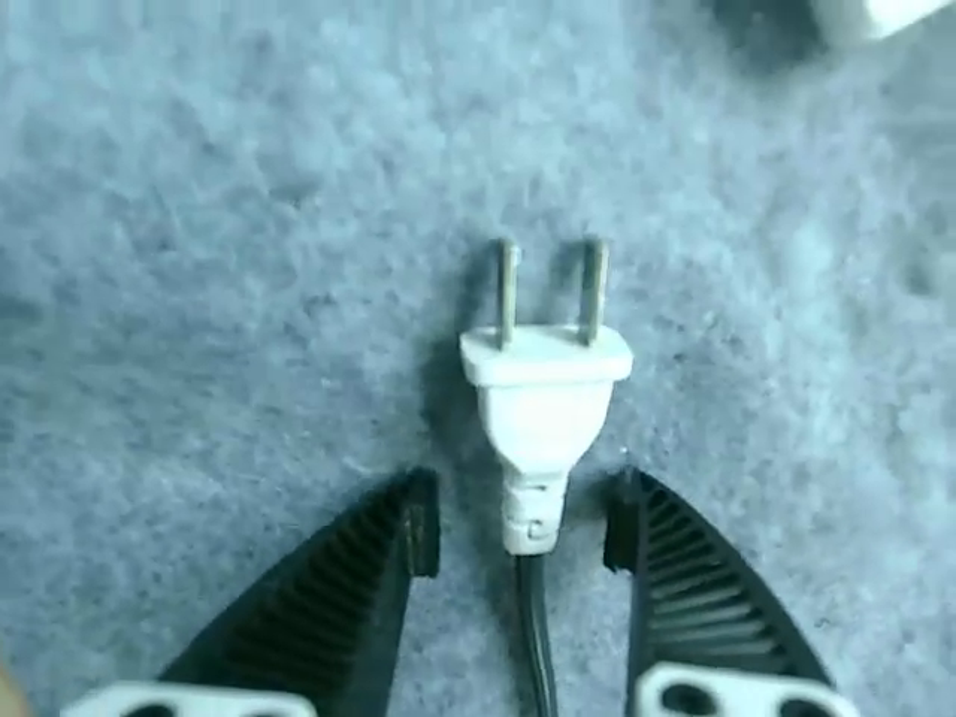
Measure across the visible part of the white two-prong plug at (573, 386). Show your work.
Real span ≈ 2.7 cm
Edge pixels: (480, 407), (628, 374)
Span in the image = √((628 − 480)² + (407 − 374)²) = 152 px
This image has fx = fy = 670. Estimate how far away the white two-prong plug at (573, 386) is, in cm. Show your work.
Distance = focal length × real span / span in the image = 670 × 2.7 / 152 = 11.9 cm
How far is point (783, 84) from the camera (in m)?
0.12
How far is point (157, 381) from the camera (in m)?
0.12
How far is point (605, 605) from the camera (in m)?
0.15
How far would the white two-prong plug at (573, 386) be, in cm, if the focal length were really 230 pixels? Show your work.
Distance = focal length × real span / span in the image = 230 × 2.7 / 152 = 4.1 cm
